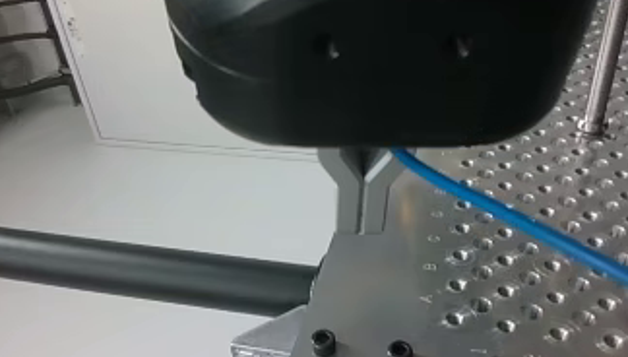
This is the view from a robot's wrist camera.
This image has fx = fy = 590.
Give the depth of point [506, 284] relative to the camera. Report lengths in millimeters. No need to be exact.
Answer:
approx. 256 millimeters
Can you estimate how far point [359, 338] is from point [18, 53] in millimeters? No need to be exact.
Answer:
approx. 1917 millimeters
Which of point [200, 328] or point [24, 156] is the shorter distance from the camera?
Answer:
point [200, 328]
Point [347, 323] — depth in millimeters? No need to be exact.
Answer:
approx. 244 millimeters
